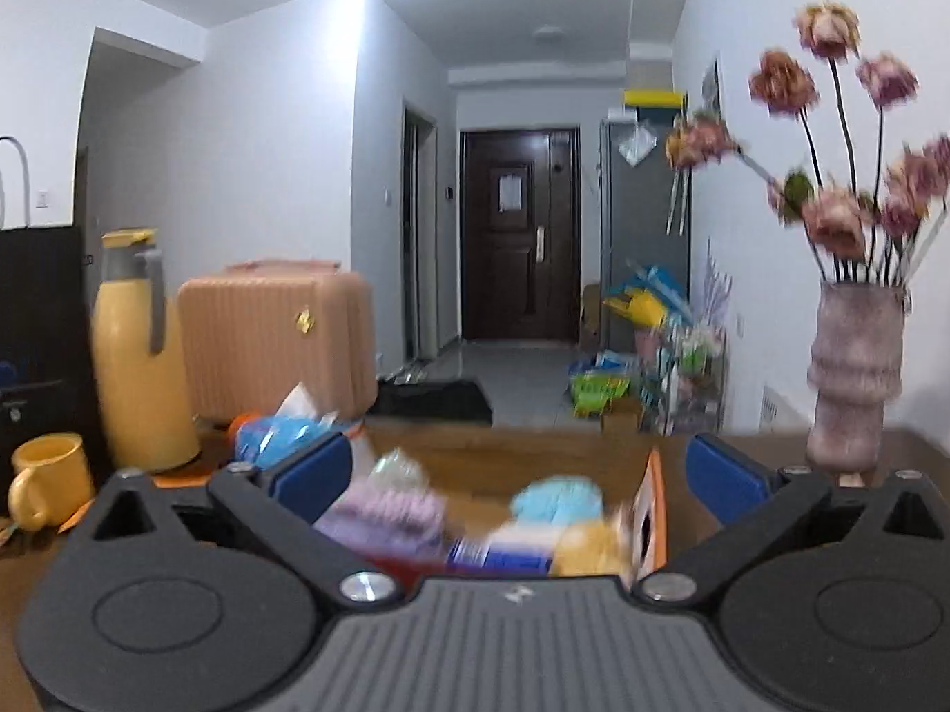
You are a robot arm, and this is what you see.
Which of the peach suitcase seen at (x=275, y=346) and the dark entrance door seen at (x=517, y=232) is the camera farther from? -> In this photo, of the peach suitcase seen at (x=275, y=346) and the dark entrance door seen at (x=517, y=232), the more distant one is the dark entrance door.
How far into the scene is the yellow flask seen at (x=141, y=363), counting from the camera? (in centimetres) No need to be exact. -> Relative to the camera, the yellow flask seen at (x=141, y=363) sits at a depth of 51cm.
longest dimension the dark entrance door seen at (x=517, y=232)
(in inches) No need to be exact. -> At full length, the dark entrance door seen at (x=517, y=232) measures close to 83in.
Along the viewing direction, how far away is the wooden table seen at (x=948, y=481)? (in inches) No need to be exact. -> In this image, the depth of the wooden table seen at (x=948, y=481) is roughly 18in.
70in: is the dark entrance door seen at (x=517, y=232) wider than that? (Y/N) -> N
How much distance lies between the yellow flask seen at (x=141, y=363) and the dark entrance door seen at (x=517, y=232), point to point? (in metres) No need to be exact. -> The Euclidean distance from the yellow flask seen at (x=141, y=363) to the dark entrance door seen at (x=517, y=232) measures 4.55m.
